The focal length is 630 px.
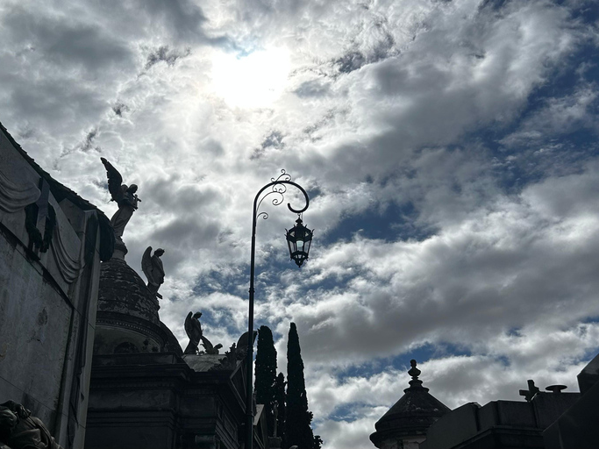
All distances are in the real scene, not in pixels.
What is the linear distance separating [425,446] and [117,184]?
17700 mm

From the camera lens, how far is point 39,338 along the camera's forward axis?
1151 centimetres

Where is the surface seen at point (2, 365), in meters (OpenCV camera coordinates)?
(-4.81, 2.28, 10.18)

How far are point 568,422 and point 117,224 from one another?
20960 millimetres

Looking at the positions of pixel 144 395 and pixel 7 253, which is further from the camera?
pixel 144 395

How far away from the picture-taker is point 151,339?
24.5 meters

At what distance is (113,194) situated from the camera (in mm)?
25716

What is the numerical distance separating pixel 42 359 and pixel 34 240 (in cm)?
222

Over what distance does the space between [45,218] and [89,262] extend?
7.68 feet

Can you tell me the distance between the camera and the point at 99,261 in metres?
14.6

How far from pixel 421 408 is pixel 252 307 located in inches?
284

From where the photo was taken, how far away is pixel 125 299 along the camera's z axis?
2463cm

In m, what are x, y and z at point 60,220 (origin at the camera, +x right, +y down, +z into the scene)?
(-4.79, -0.08, 12.57)

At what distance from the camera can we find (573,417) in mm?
7117

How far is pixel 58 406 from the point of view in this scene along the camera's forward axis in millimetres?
12185

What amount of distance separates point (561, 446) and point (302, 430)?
105ft

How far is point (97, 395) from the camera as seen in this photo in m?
20.2

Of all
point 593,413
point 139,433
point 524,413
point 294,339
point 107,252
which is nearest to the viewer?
point 593,413

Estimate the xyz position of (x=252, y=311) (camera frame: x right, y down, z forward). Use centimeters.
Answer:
(-91, 168, 1207)

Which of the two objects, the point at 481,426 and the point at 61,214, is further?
the point at 61,214

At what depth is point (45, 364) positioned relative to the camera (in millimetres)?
11701

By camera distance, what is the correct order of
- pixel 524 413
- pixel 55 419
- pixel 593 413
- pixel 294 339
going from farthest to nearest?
pixel 294 339 → pixel 55 419 → pixel 524 413 → pixel 593 413

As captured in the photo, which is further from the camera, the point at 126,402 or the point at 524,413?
the point at 126,402
